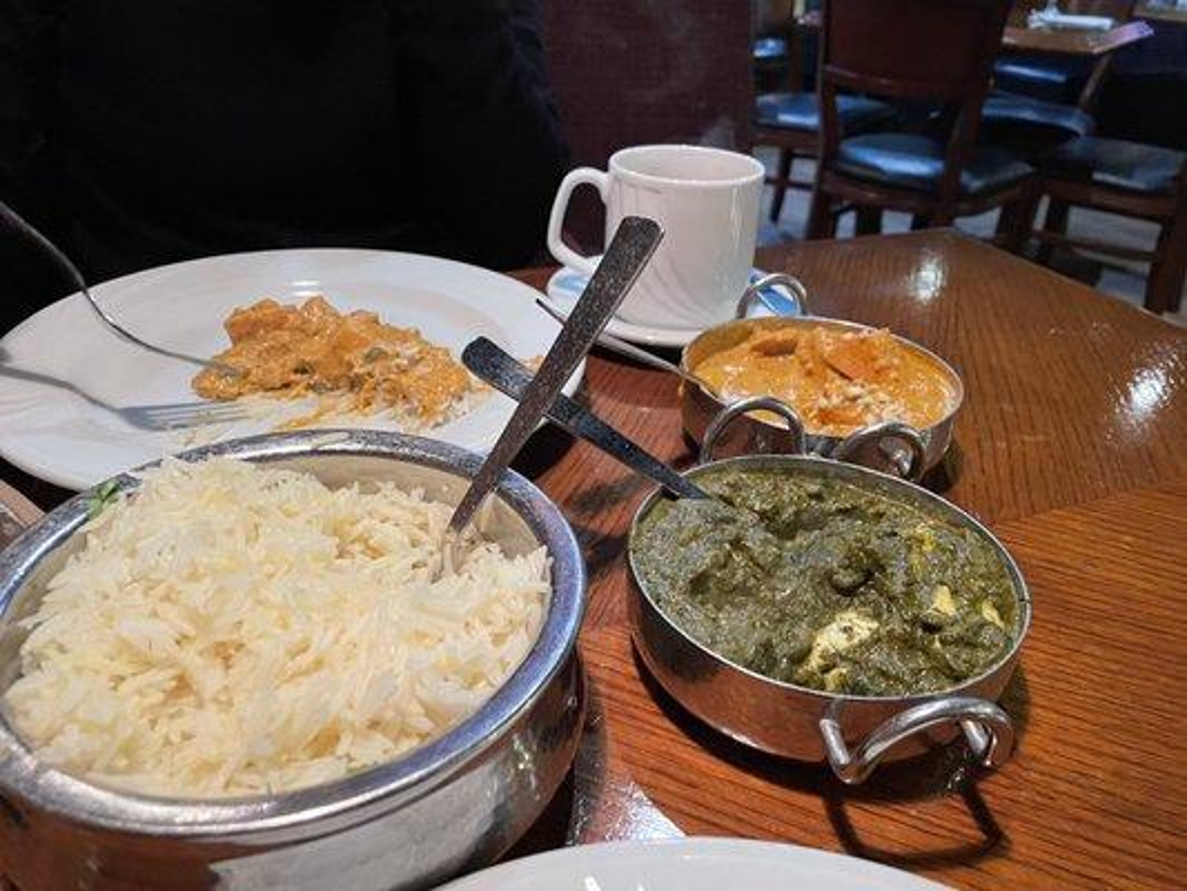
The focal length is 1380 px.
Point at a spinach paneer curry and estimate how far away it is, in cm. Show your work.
Location: (827, 584)
Opposite edges: (635, 540), (1014, 624)
Apparent size = sqrt((1014 - 635)^2 + (624 - 540)^2) = 388 px
Real size: about 14.0 cm
Depth = focal length * real size / apparent size = 1380 * 14.0 / 388 = 49.8 cm
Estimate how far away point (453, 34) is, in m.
0.918
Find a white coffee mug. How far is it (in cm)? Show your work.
Location: (687, 221)
Opposite edges: (611, 157), (740, 295)
Apparent size = sqrt((740 - 611)^2 + (295 - 157)^2) = 189 px
Real size: about 9.8 cm
Depth = focal length * real size / apparent size = 1380 * 9.8 / 189 = 71.6 cm
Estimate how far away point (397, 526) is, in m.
0.500
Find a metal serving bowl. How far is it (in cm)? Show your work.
Location: (820, 709)
Opposite edges: (633, 620), (1007, 718)
Apparent size = sqrt((1007 - 633)^2 + (718 - 620)^2) = 387 px
Real size: about 12.8 cm
Depth = focal length * real size / apparent size = 1380 * 12.8 / 387 = 45.6 cm
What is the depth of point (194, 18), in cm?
87.3
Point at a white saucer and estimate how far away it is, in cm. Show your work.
Location: (649, 335)
Opposite edges: (548, 301), (798, 315)
Apparent size = sqrt((798 - 548)^2 + (315 - 301)^2) = 250 px
Real size: about 14.2 cm
Depth = focal length * real size / apparent size = 1380 * 14.2 / 250 = 78.4 cm
